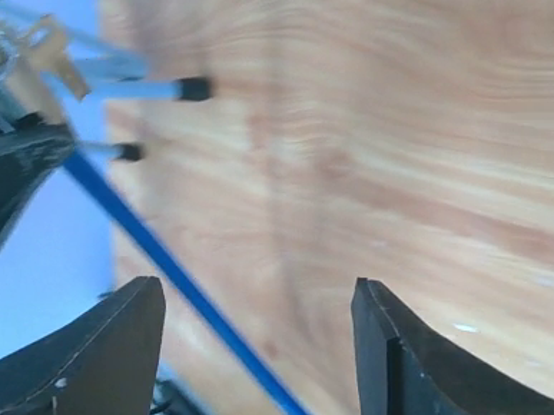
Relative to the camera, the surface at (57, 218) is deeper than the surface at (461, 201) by forty-six centimetres.
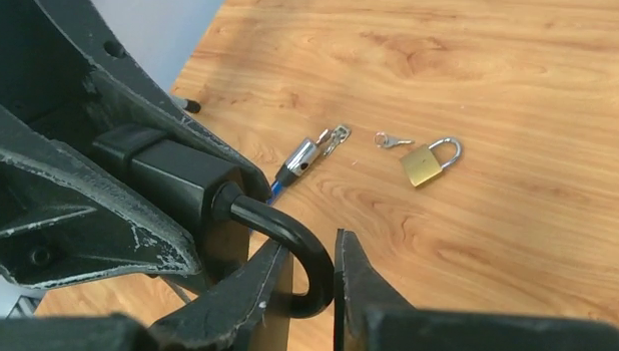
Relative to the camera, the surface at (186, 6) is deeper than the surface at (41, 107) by sixty-three centimetres.
